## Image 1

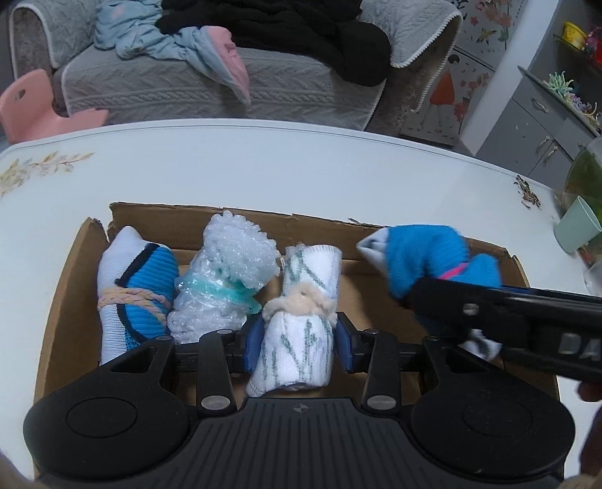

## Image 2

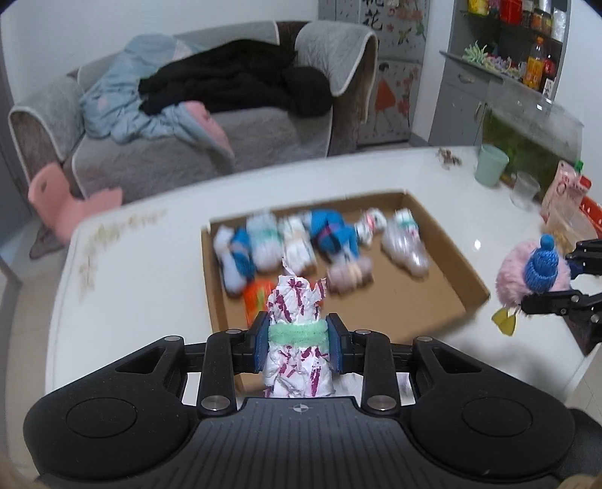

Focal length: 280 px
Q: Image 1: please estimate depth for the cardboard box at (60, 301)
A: 10.1 cm
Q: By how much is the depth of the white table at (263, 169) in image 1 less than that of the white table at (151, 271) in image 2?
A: 11.6 cm
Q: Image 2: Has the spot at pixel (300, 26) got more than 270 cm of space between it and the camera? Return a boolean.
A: False
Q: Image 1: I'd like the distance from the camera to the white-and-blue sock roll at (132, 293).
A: 11.9 cm
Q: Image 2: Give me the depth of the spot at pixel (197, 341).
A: 30.3 cm
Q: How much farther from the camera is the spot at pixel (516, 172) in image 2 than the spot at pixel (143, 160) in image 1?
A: 28.5 cm
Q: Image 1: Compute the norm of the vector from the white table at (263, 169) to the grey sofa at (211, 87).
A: 70.5 cm
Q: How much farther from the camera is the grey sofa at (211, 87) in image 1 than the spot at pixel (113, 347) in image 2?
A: 45.3 cm
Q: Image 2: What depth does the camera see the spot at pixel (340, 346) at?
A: 10.8 cm
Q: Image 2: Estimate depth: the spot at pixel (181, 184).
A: 107.1 cm
